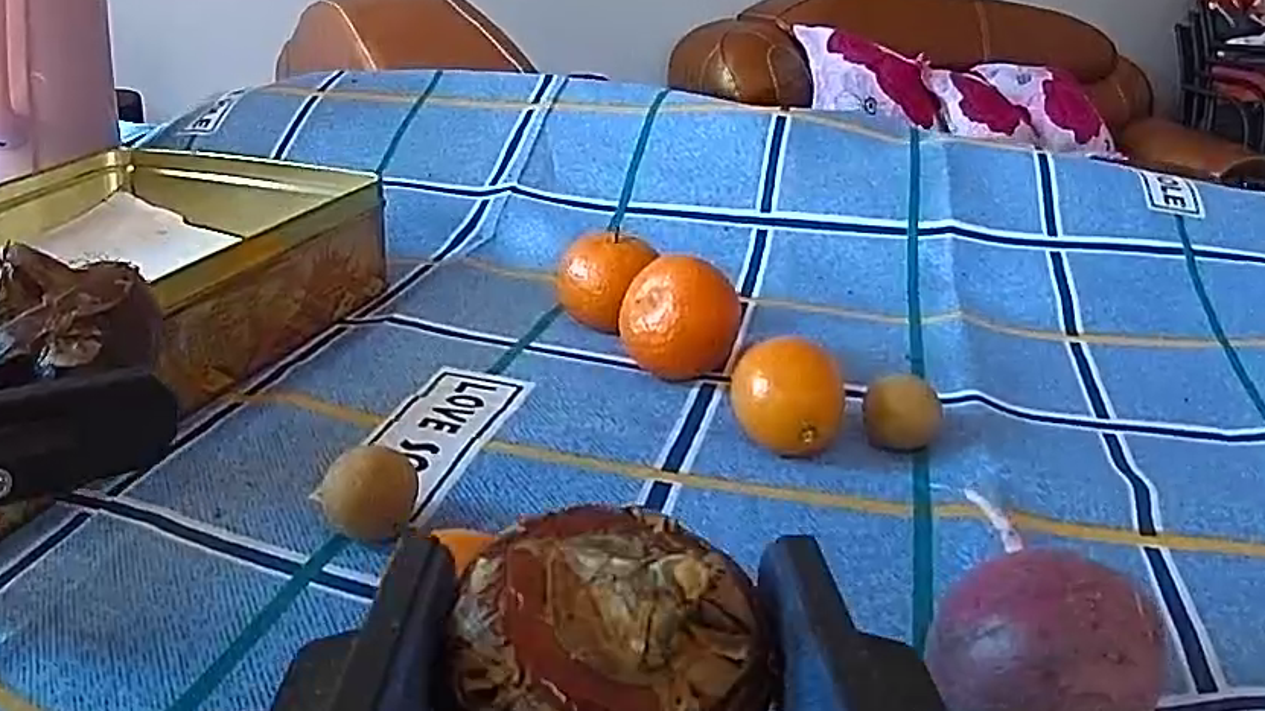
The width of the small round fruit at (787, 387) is 36 millimeters.
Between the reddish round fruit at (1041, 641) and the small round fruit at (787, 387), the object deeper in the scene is the small round fruit.
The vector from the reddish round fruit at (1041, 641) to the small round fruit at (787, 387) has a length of 143 millimeters.
